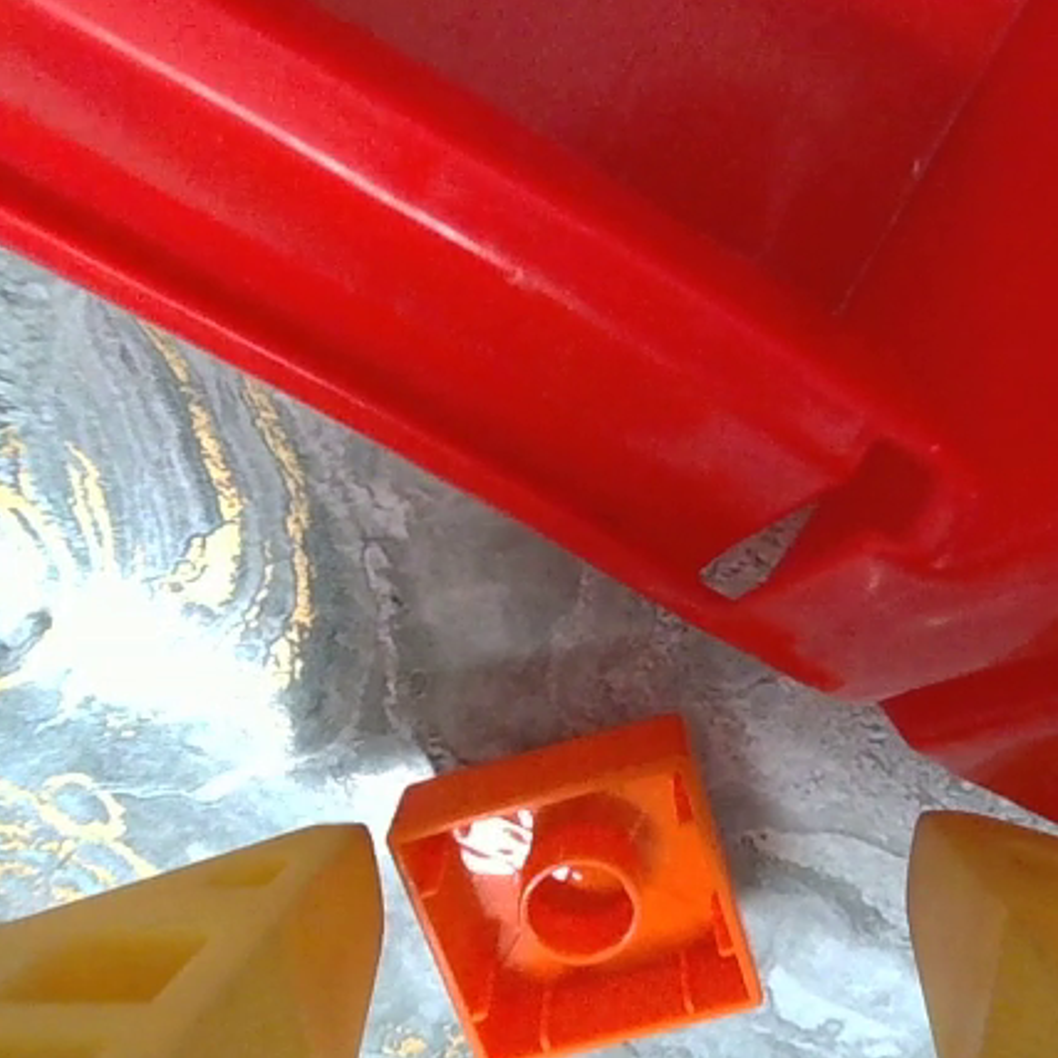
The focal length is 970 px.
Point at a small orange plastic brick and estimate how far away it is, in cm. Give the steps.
Pixel: (563, 868)
Edge pixels: (430, 937), (722, 857)
Size in pixels = √((722 − 430)² + (937 − 857)²) = 303 px
True size ≈ 3.2 cm
Distance = focal length × true size / size in pixels = 970 × 3.2 / 303 = 10.2 cm
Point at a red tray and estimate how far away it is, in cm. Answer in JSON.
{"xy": [915, 281], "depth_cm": 8.1}
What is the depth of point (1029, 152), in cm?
7.2
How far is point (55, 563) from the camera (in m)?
0.10
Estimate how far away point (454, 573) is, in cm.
10.4
